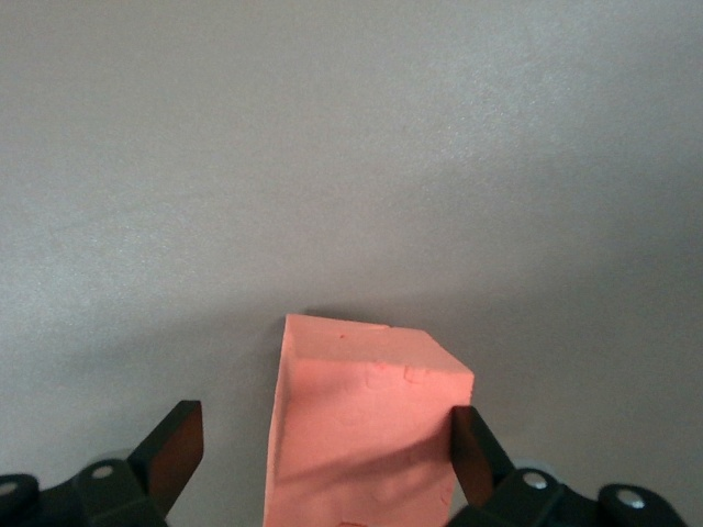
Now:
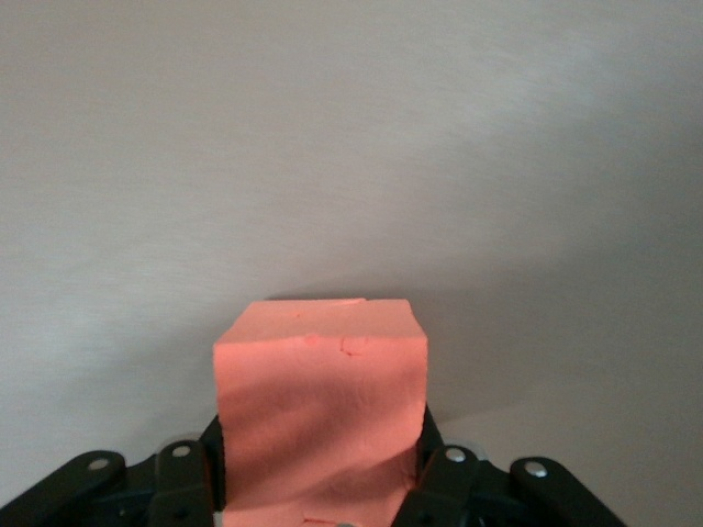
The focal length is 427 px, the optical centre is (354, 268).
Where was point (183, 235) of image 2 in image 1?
[181, 212]
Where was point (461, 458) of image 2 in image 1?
on the gripper
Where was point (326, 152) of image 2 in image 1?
[326, 154]
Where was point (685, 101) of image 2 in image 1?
[642, 156]
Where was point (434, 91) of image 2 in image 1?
[430, 114]
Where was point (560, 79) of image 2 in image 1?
[541, 120]
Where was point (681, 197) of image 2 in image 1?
[629, 238]
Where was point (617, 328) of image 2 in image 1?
[562, 346]
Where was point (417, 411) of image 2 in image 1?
moved
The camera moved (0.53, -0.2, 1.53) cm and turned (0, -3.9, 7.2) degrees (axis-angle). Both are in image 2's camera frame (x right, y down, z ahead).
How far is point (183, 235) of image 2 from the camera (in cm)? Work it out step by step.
In image 1: (181, 212)
Lens distortion: small
With the camera's turn undone = (181, 212) rotated by (0, 3.9, -7.2) degrees = (208, 233)
Shift in x = 208 − 183 = 25 px
Pixels from centre = 208 − 354 = -146 px
Depth = (focal length × move right − pixels from centre × move ahead) ÷ shift = (427 × 0.53 − (-146) × 1.53) ÷ 25 = (226.31 − (-223.38)) ÷ 25 = 449.69 ÷ 25 = 18.0 cm
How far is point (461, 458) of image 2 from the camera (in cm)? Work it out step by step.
In image 1: it moves with the camera, so can't triangulate
Depth by eye ≈ 11.3 cm
